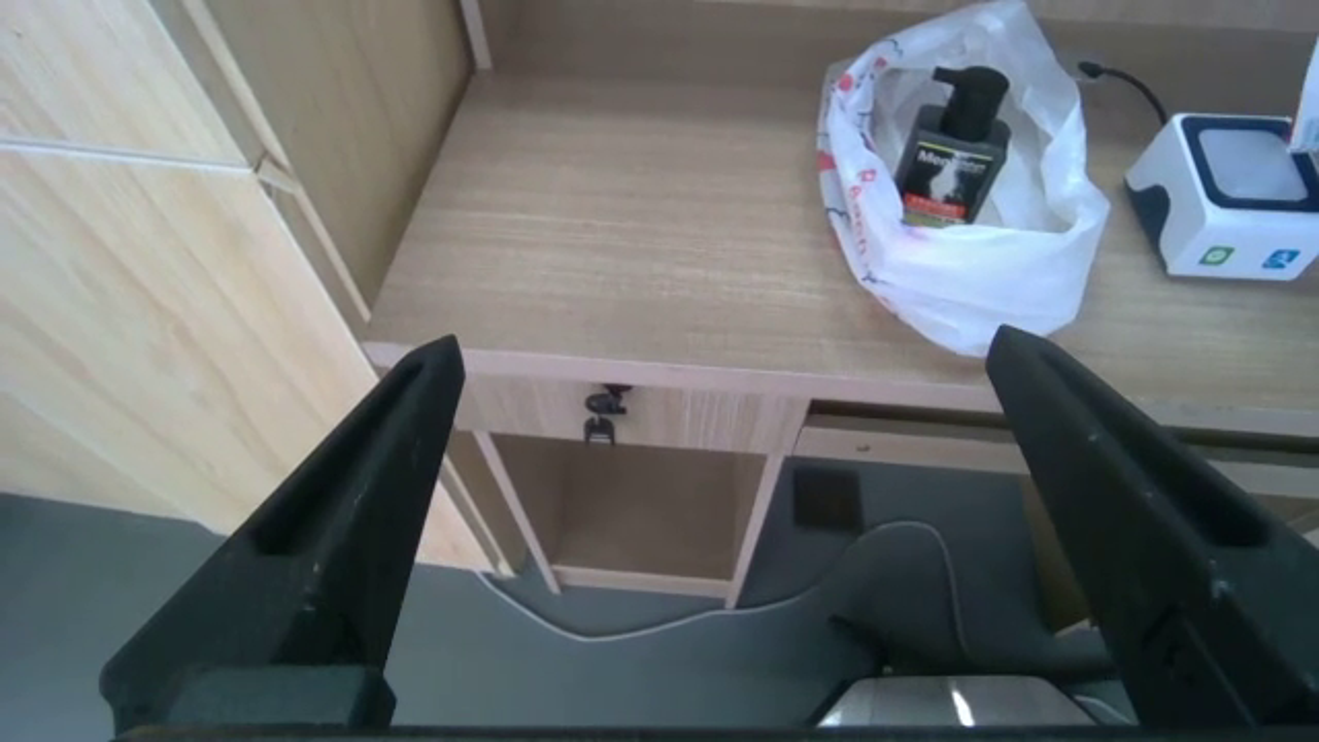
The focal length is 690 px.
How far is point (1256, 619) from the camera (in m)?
0.07
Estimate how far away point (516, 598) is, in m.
1.07
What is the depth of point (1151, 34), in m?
0.70
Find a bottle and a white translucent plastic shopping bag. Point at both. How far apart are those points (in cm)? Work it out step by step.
Bottle: pixel (955, 155), depth ≈ 45.0 cm
White translucent plastic shopping bag: pixel (986, 275), depth ≈ 41.7 cm
Gap in the image plane ≈ 8.5 cm
Depth gap = 45.0 - 41.7 = 3.3 cm
Total distance = sqrt(gap in the image plane^2 + depth gap^2) = sqrt(8.5^2 + 3.3^2) = 9.1 cm
